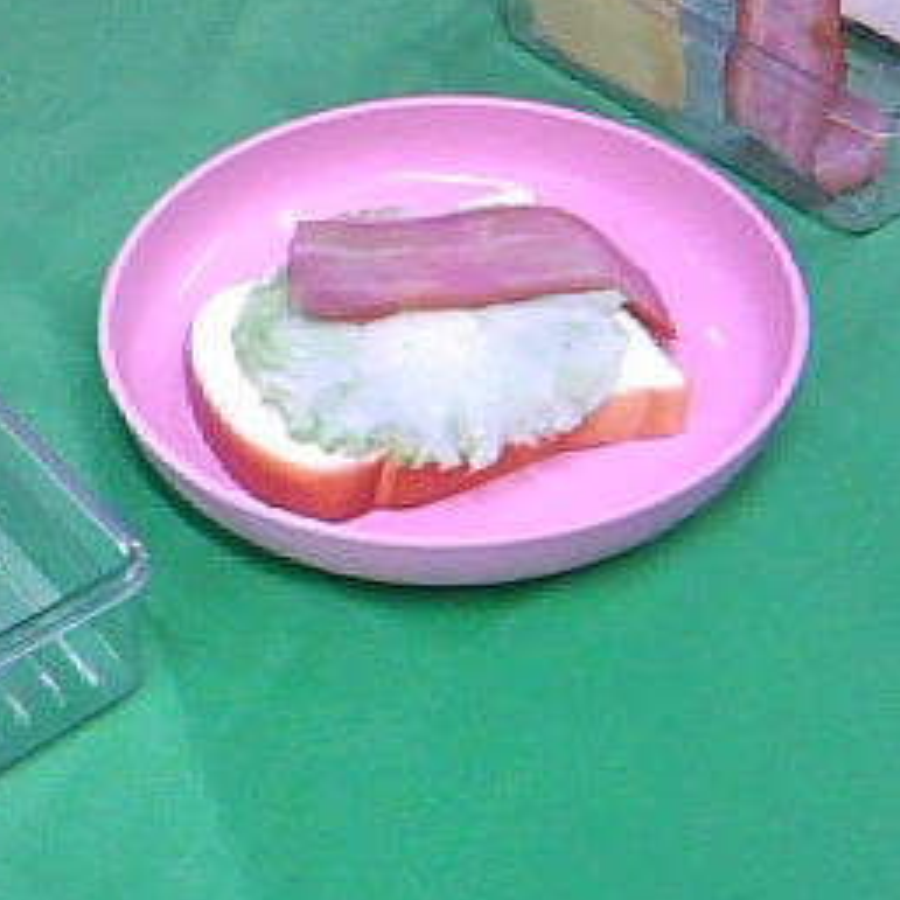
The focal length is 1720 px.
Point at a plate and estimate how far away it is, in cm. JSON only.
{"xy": [428, 148], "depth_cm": 58.5}
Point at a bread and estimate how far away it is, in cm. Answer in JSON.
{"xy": [320, 481], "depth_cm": 48.7}
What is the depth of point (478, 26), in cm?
67.6
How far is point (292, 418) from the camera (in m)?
0.49
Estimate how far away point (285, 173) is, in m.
0.58
